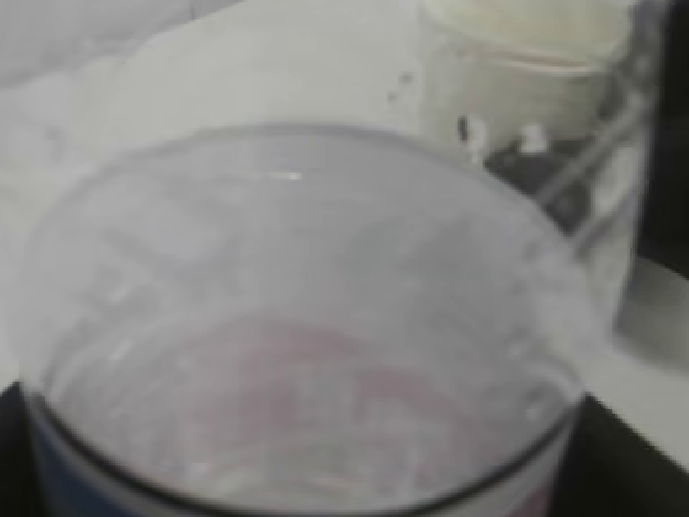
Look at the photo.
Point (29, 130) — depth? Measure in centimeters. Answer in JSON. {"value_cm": 37.1}
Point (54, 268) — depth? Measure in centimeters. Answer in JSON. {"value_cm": 28.7}
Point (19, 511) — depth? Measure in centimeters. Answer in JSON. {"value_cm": 10.0}
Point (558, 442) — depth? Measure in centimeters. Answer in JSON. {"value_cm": 11.0}
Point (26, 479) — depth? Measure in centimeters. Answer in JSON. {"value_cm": 10.1}
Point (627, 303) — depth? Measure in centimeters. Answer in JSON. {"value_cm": 29.5}
